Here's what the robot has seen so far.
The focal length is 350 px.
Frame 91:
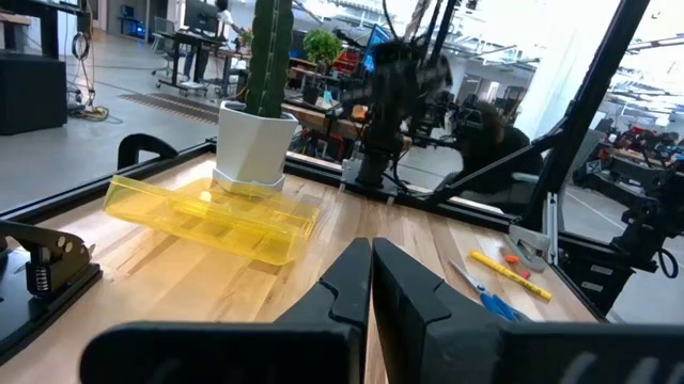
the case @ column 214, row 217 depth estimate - 0.42 m
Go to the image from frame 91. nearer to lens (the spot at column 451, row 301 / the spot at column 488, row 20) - The spot at column 451, row 301
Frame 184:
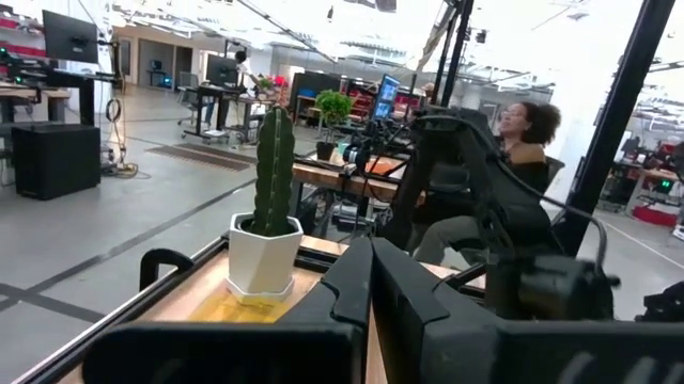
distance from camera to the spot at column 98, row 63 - 3.65 m
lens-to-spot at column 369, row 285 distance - 0.08 m
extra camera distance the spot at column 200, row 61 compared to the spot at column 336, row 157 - 3.48 m
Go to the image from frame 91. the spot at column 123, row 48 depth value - 5.56 m
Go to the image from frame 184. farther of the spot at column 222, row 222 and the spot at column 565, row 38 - The spot at column 565, row 38
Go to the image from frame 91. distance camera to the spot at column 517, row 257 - 0.63 m
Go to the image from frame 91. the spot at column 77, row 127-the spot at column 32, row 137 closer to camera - The spot at column 32, row 137
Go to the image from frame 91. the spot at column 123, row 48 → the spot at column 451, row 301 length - 7.00 m
